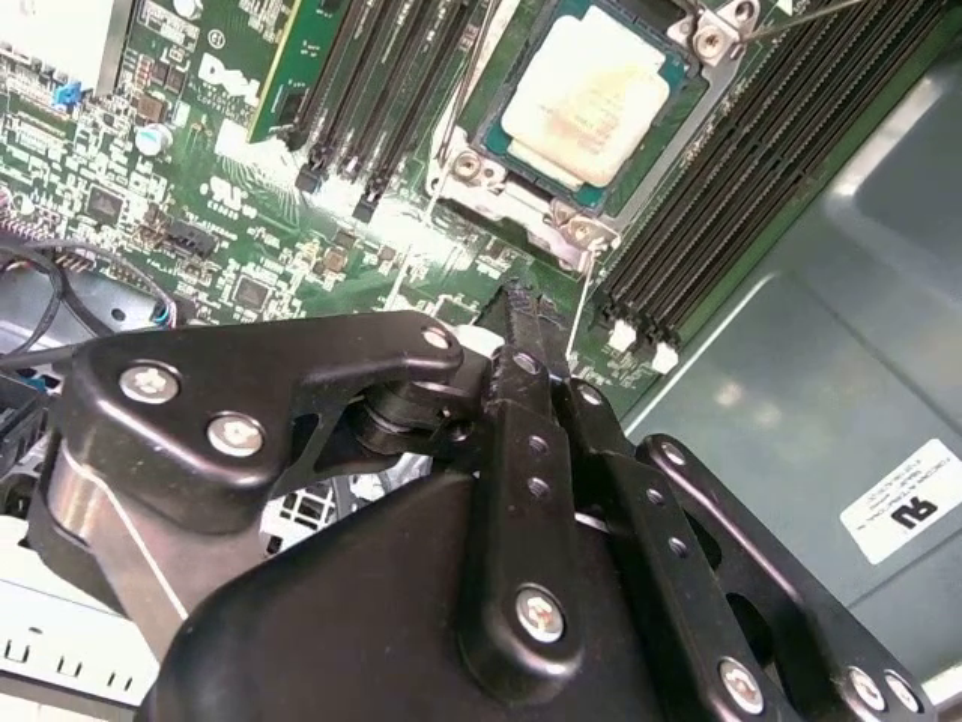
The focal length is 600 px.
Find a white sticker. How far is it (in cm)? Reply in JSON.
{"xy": [920, 492], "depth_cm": 13.8}
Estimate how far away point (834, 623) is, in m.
0.091
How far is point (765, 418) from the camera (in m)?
0.191
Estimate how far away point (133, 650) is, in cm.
22.1
